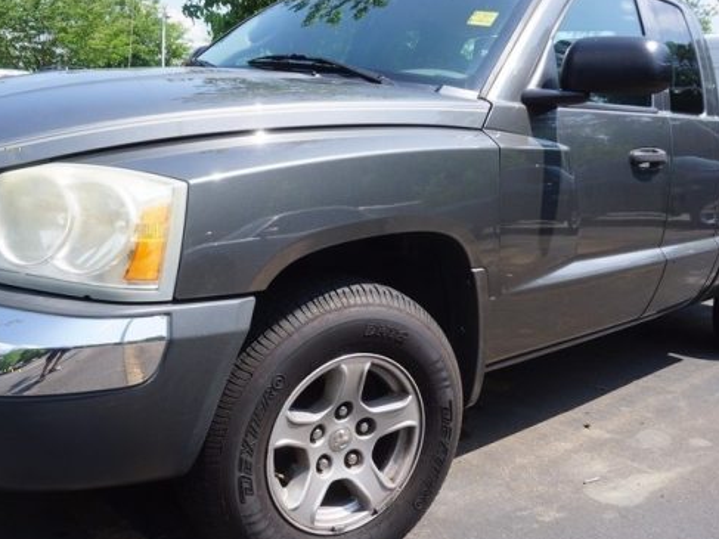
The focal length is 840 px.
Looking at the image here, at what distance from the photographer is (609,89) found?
9.39 ft

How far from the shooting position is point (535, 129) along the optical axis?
9.39ft

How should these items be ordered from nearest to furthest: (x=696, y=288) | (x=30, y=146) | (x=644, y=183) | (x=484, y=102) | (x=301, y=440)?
(x=30, y=146) < (x=301, y=440) < (x=484, y=102) < (x=644, y=183) < (x=696, y=288)

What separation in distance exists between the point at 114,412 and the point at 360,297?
0.76 m

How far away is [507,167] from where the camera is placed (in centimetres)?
270

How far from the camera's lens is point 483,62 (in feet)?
9.47

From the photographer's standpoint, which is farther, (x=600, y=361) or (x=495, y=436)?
(x=600, y=361)

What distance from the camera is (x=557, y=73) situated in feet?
10.1

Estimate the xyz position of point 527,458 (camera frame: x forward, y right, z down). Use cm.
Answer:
(338, 66, 75)

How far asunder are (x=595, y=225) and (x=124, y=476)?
1.96 metres

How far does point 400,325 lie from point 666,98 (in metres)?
2.02

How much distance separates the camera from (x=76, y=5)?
20128 millimetres

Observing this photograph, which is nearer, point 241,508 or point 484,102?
point 241,508

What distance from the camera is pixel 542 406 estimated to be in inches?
157

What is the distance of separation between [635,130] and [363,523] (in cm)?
188

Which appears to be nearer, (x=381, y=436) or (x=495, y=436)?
(x=381, y=436)

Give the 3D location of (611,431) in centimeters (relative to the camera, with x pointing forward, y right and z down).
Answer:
(375, 110, 71)

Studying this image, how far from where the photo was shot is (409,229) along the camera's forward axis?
94.6 inches

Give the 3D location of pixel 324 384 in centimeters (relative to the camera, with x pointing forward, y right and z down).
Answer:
(234, -10, 32)

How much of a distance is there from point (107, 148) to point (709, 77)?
3279 mm

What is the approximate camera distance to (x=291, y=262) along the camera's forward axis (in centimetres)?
213

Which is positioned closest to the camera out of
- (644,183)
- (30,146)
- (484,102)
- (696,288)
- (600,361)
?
(30,146)

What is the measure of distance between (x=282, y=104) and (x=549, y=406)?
91.3 inches
